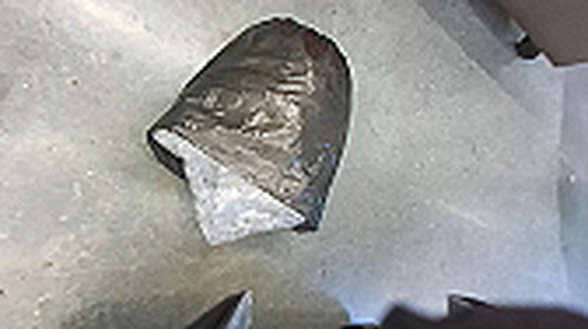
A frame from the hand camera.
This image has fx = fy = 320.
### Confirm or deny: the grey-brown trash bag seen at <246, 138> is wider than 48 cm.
No.

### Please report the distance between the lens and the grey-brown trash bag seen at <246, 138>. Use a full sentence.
The range from the camera to the grey-brown trash bag seen at <246, 138> is 46.9 cm.

